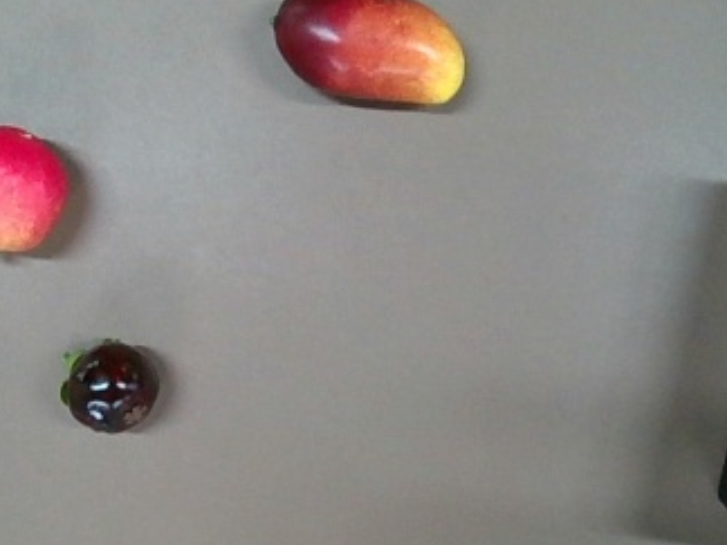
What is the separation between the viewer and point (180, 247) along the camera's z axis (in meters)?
0.602

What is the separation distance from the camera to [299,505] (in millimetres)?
608

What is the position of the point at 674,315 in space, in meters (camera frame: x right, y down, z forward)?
(0.214, 0.031, 0.613)

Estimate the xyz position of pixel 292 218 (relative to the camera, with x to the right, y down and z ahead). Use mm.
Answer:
(-49, -35, 603)

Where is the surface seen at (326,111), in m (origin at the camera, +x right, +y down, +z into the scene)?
(-0.026, -0.107, 0.603)

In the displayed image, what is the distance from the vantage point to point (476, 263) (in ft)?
1.993

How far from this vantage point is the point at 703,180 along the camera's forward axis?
611 mm

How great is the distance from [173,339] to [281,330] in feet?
0.249

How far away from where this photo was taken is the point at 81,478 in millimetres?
603

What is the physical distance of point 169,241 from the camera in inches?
23.68

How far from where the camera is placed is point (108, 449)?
604 mm

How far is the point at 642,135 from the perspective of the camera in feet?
1.999

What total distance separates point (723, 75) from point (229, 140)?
1.091 ft

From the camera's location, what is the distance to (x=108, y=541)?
605 mm

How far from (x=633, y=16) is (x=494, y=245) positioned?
174 mm

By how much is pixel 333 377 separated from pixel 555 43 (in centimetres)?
26.8

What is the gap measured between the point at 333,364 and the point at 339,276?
61 mm
